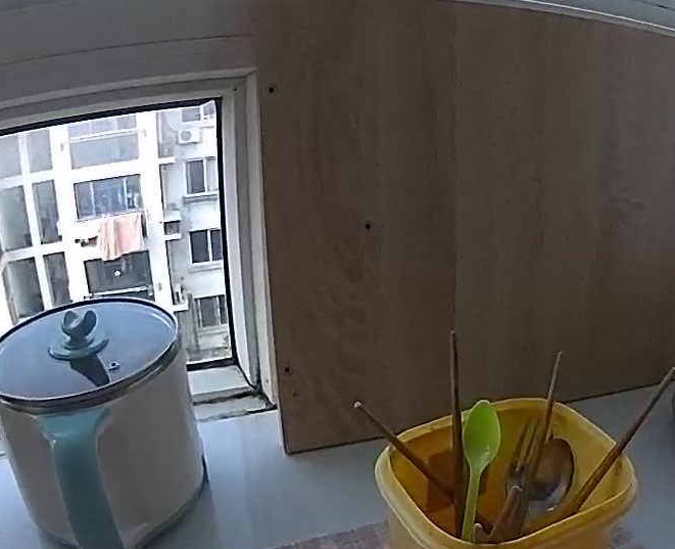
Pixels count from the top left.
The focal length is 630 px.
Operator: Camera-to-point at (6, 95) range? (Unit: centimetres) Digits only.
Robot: 46.8
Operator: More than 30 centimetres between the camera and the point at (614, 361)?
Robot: Yep
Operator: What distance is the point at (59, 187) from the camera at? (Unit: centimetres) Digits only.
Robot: 57.5
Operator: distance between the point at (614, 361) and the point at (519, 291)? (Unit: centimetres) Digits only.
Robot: 16.2
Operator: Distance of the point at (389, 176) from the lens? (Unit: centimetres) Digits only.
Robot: 54.4
